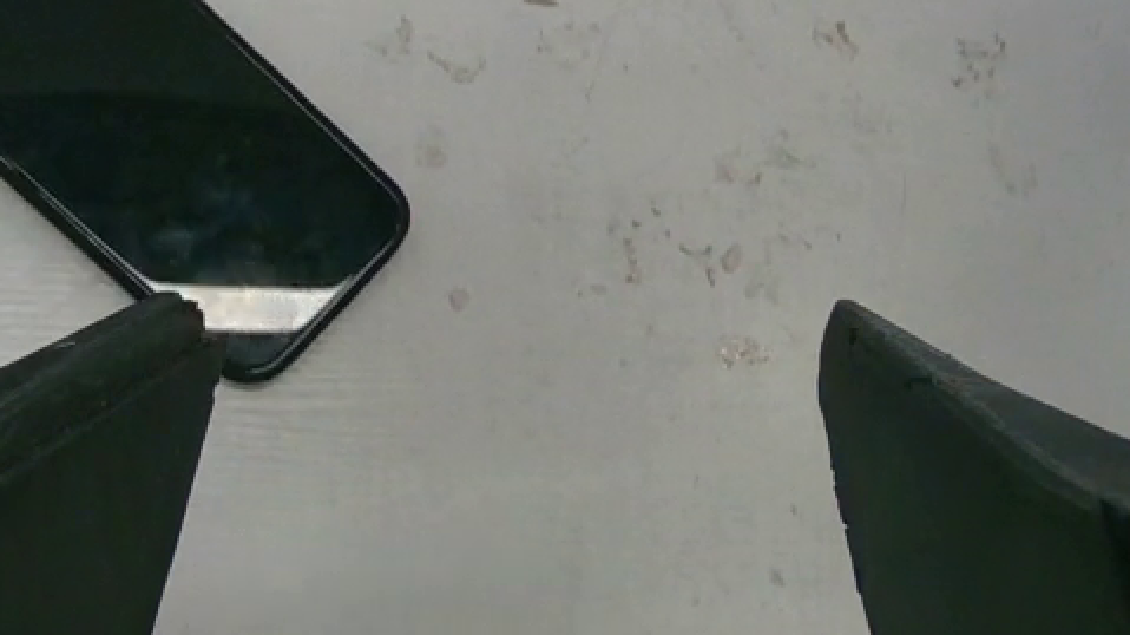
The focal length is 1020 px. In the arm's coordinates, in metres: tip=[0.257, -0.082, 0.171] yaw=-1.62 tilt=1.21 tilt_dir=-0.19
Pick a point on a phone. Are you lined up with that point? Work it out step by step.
Phone: pixel (43, 36)
Going straight down, the gripper lands at: (331, 413)
Error right in the image ~ -0.091 m
Error up in the image ~ 0.099 m
Image right, in the arm's axes = (cos(yaw), sin(yaw)) = (cos(-1.62), sin(-1.62)) = (-0.049, -0.999)
Image up, in the arm's axes = (-sin(yaw), cos(yaw)) = (0.999, -0.049)
Move = error right * image right + error up * image up = -0.091 * (-0.049, -0.999) + 0.099 * (0.999, -0.049) = (0.103, 0.086) m
Target = tip + move = (0.257, -0.082) + (0.103, 0.086) = (0.360, 0.004) m
Distance to move = sqrt(0.103**2 + 0.086**2) = 0.134 m
Lined up (within 0.02 m)? 0.134 >= 0.02, so no
